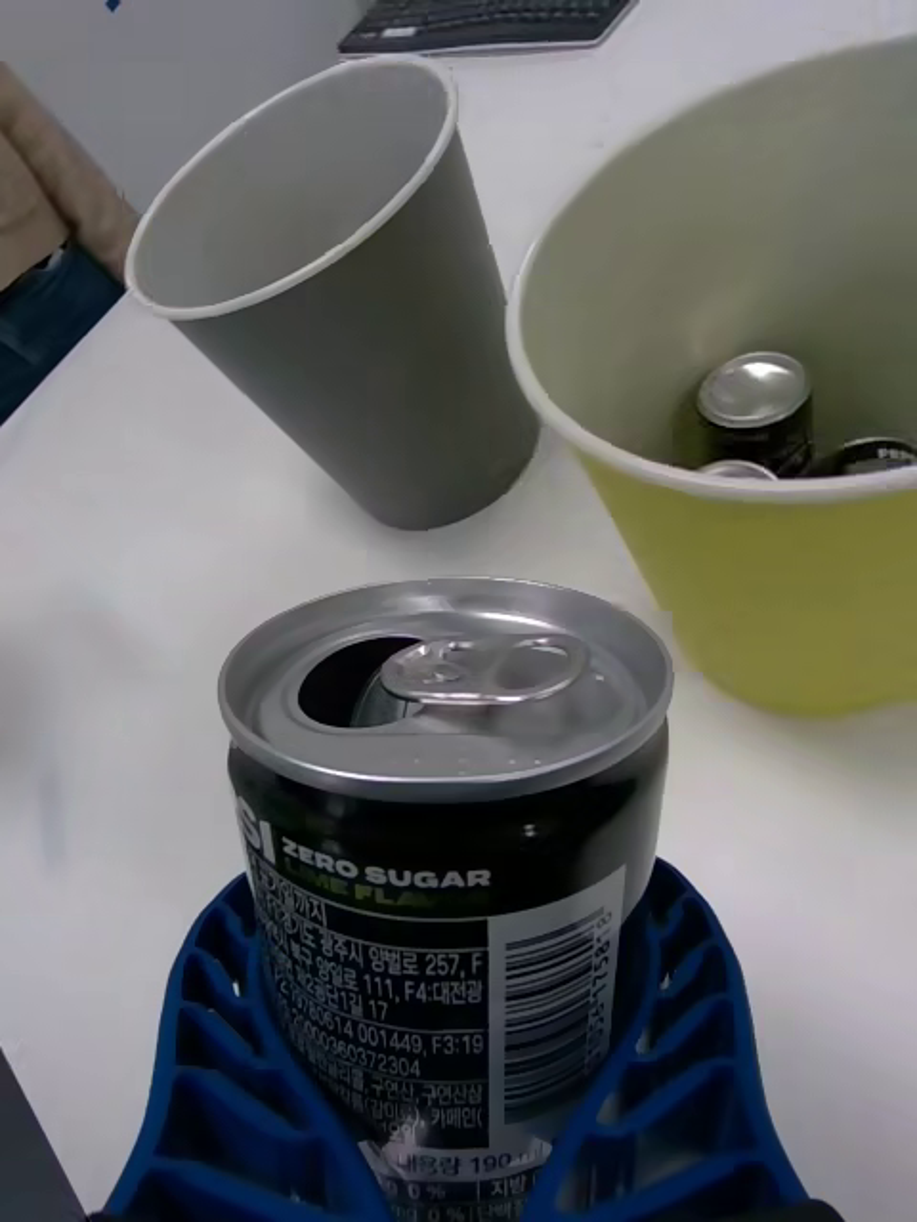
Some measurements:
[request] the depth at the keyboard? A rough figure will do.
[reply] 94cm
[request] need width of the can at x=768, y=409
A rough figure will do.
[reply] 5cm
